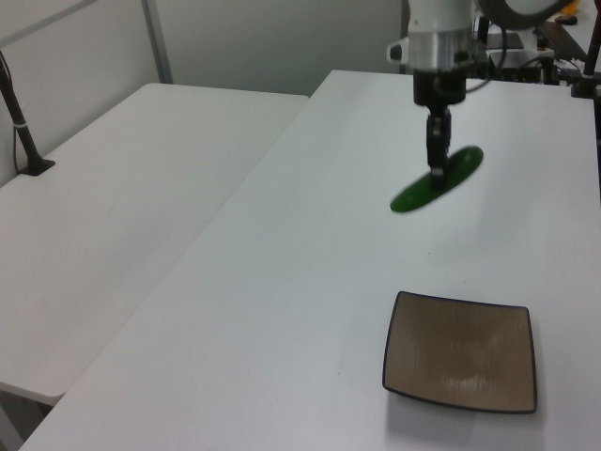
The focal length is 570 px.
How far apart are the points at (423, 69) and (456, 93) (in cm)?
5.9
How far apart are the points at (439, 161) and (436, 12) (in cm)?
20.5
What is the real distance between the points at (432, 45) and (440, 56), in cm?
1.9
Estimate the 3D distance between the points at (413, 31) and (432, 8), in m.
0.041
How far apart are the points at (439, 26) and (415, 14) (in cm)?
4.0
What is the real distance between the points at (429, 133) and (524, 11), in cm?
20.0
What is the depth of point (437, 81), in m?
0.827
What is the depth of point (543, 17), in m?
0.685
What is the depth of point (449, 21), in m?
0.765
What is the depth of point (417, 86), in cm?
82.8
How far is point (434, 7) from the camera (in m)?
0.761
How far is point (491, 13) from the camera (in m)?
0.695
